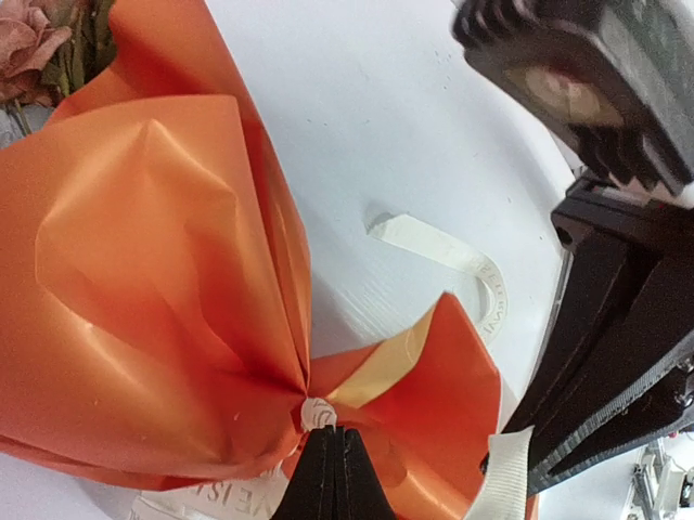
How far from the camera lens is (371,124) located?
0.28 meters

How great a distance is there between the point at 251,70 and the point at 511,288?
301mm

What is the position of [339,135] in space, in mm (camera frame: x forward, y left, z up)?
(260, -2, 86)

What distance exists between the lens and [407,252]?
10.62 inches

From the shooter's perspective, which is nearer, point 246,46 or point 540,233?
point 246,46

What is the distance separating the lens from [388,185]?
275 millimetres

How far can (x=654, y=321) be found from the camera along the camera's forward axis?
2.55 inches

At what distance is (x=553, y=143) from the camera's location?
49.0 cm

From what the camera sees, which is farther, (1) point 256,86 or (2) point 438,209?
(2) point 438,209

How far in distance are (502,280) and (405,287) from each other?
130mm

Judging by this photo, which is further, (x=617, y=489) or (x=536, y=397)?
(x=617, y=489)

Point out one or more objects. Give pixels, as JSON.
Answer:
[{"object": "cream ribbon", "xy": [319, 414]}, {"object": "flowers", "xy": [26, 43]}]

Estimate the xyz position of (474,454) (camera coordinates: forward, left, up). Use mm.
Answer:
(144, -62, -92)

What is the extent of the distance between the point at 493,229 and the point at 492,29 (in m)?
0.32

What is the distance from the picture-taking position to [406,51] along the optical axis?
0.33 meters

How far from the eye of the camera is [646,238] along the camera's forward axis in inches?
3.03

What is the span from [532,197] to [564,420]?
1.283 feet

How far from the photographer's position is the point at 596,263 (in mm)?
90
